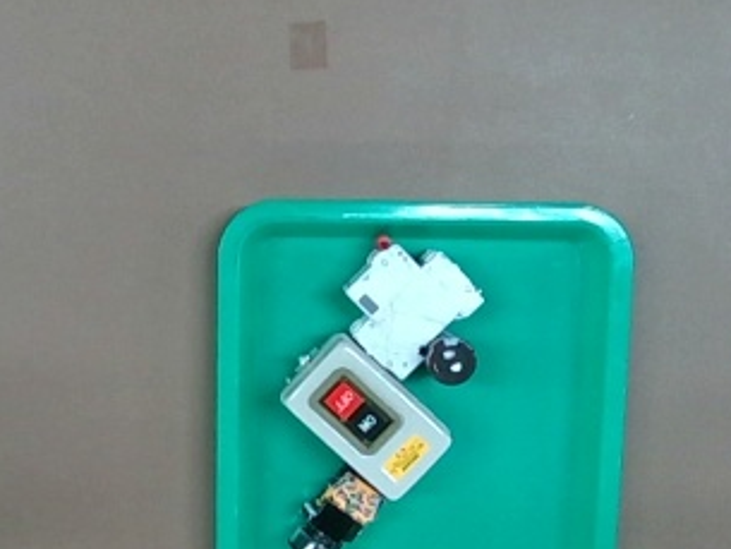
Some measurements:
Can you tell how far the green tray at pixel 262,466 is from the camera? Round it. Tell me briefly.
Looks like 24 inches.
distance from camera to point 509,176? Round it. Answer in a sentence.
That's 25 inches.
please estimate depth for point 590,121
Round it. Answer in a sentence.
It's about 25 inches away.
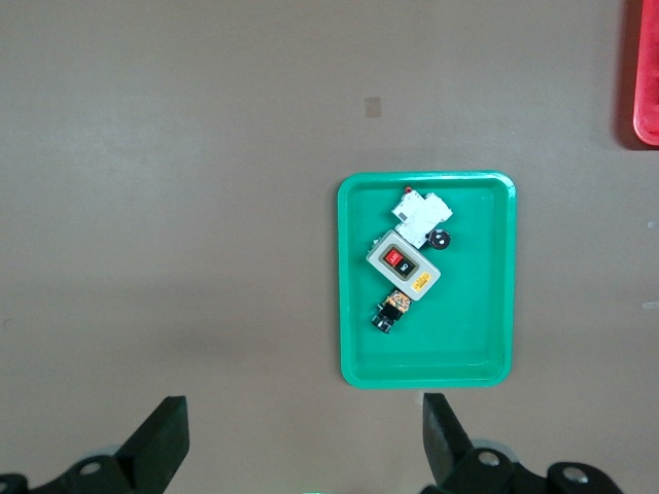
Can you tell how far point 424,21 is from the camera? Round it. Tell me briefly.
Looks like 23 inches.
distance from camera to the green tray at pixel 355,351? Round it. Answer in a sentence.
That's 25 inches.
please estimate depth for point 639,266
Round it. Answer in a sentence.
It's about 24 inches away.
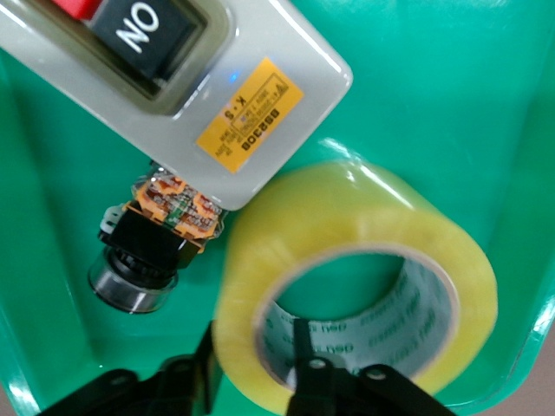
Can you tell how far the tape at pixel 347,217 is from the camera? Round it. Tell me briefly.
Looks like 4 inches.
distance from camera to the grey switch box at pixel 173,86? Round it. Answer in a sentence.
That's 3 inches.
please estimate depth for point 385,233
Round it. Answer in a sentence.
It's about 4 inches away.
